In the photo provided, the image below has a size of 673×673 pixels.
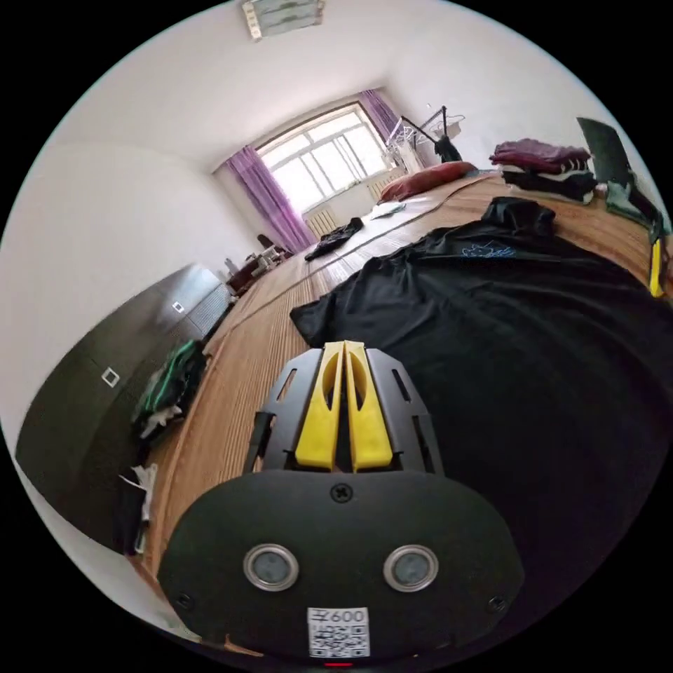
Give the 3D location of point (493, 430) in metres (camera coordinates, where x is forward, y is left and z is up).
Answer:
(0.171, -0.173, -0.102)

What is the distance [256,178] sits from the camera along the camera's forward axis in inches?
112.27

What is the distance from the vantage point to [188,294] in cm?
131.7

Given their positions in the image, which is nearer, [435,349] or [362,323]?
[435,349]

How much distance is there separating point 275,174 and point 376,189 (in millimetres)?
2077

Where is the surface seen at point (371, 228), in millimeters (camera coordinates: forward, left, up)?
(960, -168, 606)

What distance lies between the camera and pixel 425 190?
1.02 m

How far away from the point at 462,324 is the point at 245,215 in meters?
4.44

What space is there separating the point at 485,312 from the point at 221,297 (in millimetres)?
2031

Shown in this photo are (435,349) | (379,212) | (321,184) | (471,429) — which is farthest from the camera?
(321,184)

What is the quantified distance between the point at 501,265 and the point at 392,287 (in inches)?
10.26

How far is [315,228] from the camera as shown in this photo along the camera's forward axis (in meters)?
3.67

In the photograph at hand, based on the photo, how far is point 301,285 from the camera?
80.9 cm

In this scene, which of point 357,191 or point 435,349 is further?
point 357,191

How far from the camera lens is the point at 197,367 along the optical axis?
626 mm

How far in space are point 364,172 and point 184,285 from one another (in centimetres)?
391.0

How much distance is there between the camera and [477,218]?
0.47 metres

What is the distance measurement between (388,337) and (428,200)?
3.004 ft

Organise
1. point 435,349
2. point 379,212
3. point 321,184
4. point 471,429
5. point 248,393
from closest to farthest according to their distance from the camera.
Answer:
1. point 471,429
2. point 435,349
3. point 248,393
4. point 379,212
5. point 321,184

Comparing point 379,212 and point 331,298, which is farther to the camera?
point 379,212

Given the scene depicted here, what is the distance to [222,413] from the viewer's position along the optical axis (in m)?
0.41

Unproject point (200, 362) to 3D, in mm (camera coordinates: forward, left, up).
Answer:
(661, 551, -85)

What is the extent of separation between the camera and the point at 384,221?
96.4 centimetres
